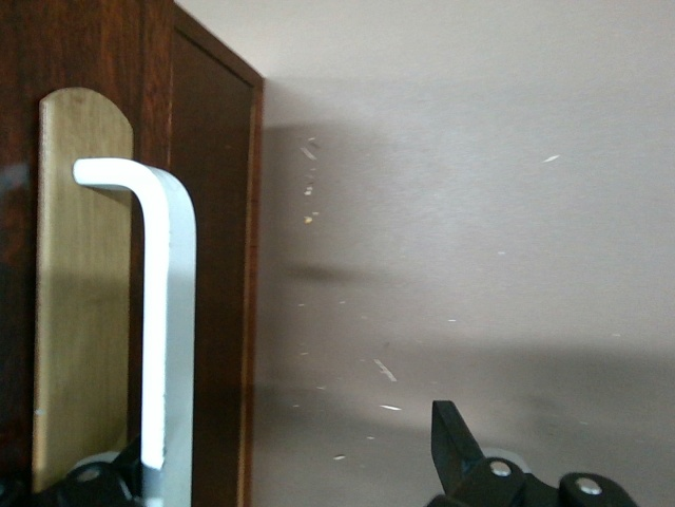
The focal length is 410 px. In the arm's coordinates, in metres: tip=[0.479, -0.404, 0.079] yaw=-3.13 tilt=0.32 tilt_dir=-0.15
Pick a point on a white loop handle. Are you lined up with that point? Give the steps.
White loop handle: pixel (169, 317)
Where the gripper would land: (370, 354)
Offset right in the image ≈ -0.016 m
Offset up in the image ≈ 0.049 m
Image right, in the arm's axes = (cos(yaw), sin(yaw)) = (cos(-3.13), sin(-3.13)) = (-1.000, -0.012)
Image up, in the arm's axes = (-sin(yaw), cos(yaw)) = (0.012, -1.000)
Move = offset right * image right + offset up * image up = -0.016 * (-1.000, -0.012) + 0.049 * (0.012, -1.000) = (0.017, -0.049) m
New position = tip + move = (0.479, -0.404) + (0.017, -0.049) = (0.496, -0.453) m
Length of the move = sqrt(0.017^2 + (-0.049)^2) = 0.052 m
Lined up (within 0.02 m)? 0.052 >= 0.02, so no
